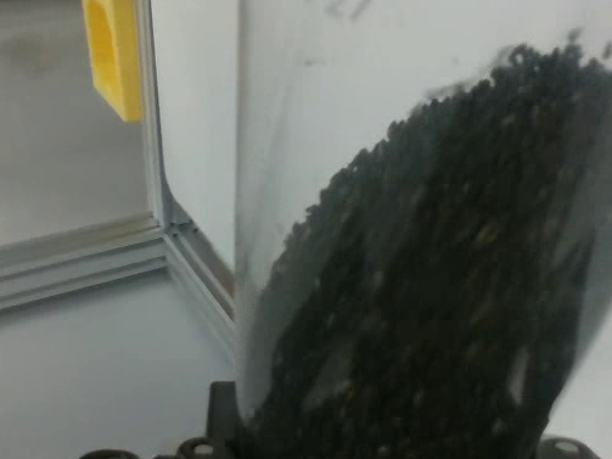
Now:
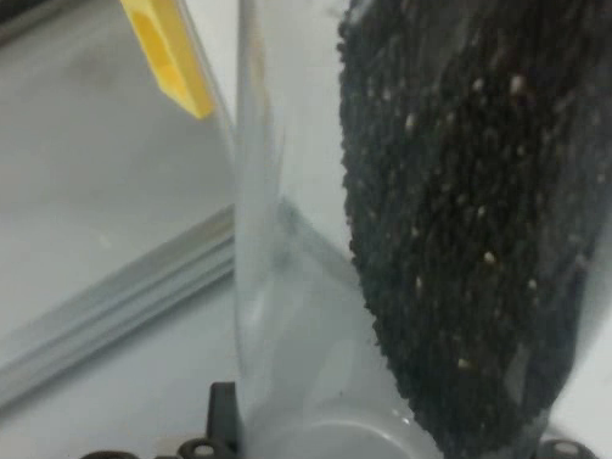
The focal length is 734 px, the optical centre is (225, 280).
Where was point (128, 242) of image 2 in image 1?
[15, 227]
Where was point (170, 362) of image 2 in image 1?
[27, 352]
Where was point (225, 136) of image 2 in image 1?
[146, 148]
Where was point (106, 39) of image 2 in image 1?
[47, 34]
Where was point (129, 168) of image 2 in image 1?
[36, 158]
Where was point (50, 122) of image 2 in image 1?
out of view
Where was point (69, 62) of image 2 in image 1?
[3, 43]
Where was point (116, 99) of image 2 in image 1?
[41, 90]
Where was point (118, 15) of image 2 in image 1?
[65, 16]
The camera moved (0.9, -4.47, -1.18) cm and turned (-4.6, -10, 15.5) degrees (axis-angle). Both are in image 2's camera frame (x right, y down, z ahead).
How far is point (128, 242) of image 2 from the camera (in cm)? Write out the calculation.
In image 1: (15, 227)
Lens distortion: small
With the camera's turn undone = (15, 227) rotated by (4.6, 10, -15.5) degrees = (132, 210)
Shift in y = 210 - 242 = -32 px
Pixels from centre = 210 - 280 = -70 px
Depth = (focal length × move down - pixels from centre × move ahead) / shift = (734 × (-4.47) - (-70) × (-1.18)) / (-32) = (-3280.98 - 82.6) / (-32) = -3363.58 / (-32) = 105.1 cm
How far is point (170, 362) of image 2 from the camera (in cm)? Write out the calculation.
In image 1: (27, 352)
Lens distortion: small
With the camera's turn undone = (27, 352) rotated by (4.6, 10, -15.5) degrees = (176, 324)
Shift in y = 324 - 362 = -38 px
Pixels from centre = 324 - 280 = 44 px
Depth = (focal length × move down - pixels from centre × move ahead) / shift = (734 × (-4.47) - 44 × (-1.18)) / (-38) = (-3280.98 - (-51.92)) / (-38) = -3229.06 / (-38) = 85.0 cm
